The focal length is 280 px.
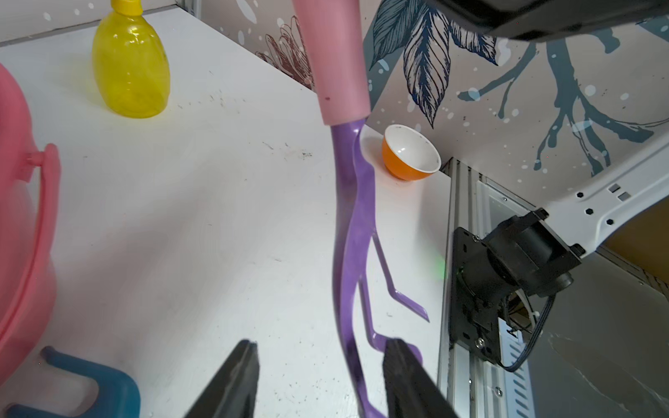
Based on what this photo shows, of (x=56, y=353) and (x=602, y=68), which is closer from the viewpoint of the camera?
(x=56, y=353)

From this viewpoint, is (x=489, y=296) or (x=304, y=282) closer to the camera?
(x=304, y=282)

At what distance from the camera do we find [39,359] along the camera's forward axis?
220 mm

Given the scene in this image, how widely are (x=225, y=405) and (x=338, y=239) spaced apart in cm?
5.0

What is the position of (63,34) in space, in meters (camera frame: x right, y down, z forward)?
(-0.438, -0.263, 0.419)

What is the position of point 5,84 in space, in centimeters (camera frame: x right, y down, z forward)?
(-17.9, -6.4, 14.1)

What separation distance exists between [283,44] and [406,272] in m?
0.557

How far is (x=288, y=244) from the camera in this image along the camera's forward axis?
1.209ft

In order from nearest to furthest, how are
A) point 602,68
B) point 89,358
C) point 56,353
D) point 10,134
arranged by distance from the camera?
1. point 10,134
2. point 56,353
3. point 89,358
4. point 602,68

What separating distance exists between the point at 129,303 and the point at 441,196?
1.701 ft

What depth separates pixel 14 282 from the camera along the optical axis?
166 millimetres

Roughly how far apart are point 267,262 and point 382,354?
0.543ft

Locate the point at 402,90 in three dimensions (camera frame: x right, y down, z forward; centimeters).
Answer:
(15.1, -25.2, 62.8)

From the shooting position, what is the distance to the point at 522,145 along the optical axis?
624 mm

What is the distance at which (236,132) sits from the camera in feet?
1.464

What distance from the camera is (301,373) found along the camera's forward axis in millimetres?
291

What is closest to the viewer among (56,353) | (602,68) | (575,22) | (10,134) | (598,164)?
(575,22)

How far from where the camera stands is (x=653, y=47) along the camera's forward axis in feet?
1.539

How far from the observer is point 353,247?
0.323 feet

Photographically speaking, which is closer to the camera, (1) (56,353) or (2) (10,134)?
(2) (10,134)

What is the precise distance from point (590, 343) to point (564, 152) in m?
0.341

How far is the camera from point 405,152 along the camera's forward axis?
566mm

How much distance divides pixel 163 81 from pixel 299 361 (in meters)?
0.379
